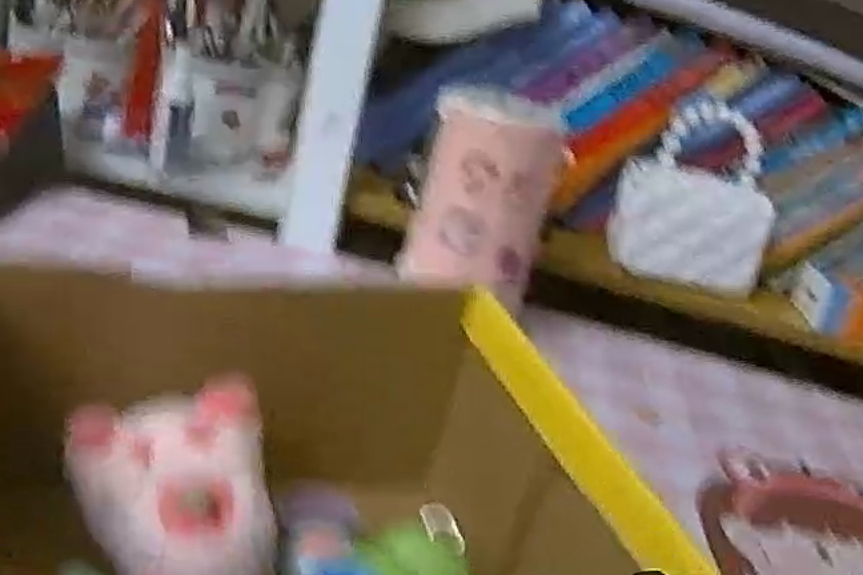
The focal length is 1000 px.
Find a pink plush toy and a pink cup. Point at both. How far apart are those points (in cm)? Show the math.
Pink plush toy: pixel (165, 477), depth ≈ 37.4 cm
Pink cup: pixel (498, 147), depth ≈ 61.5 cm
Offset across the image ≈ 24.3 cm
Depth offset = 61.5 - 37.4 = 24.1 cm
Total distance = √(offset across the image² + depth offset²) = √(24.3² + 24.1²) = 34.2 cm
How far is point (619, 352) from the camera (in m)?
0.731
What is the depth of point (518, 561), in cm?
41.2
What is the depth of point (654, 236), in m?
0.751
